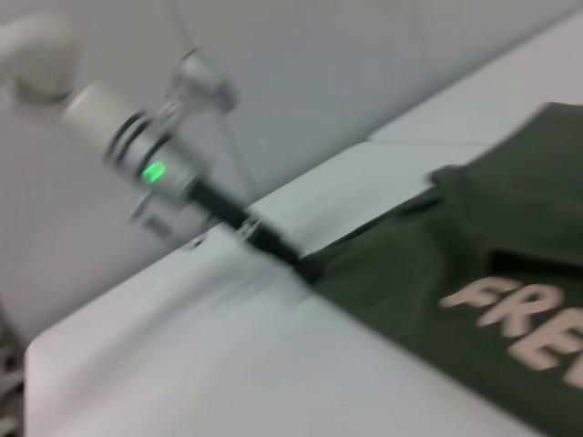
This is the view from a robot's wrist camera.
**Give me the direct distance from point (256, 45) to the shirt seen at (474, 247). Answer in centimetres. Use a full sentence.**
The 3D distance between point (256, 45) and the shirt seen at (474, 247) comes to 54.1 cm.

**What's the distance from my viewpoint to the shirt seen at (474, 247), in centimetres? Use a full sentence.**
The shirt seen at (474, 247) lies at roughly 47.2 cm from the camera.

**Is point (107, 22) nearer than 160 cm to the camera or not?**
yes

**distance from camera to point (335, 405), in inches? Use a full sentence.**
The z-distance from the camera to point (335, 405) is 15.4 in.

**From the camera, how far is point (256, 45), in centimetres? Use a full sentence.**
The distance between the lens and point (256, 45) is 87.1 cm.

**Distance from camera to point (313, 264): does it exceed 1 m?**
no

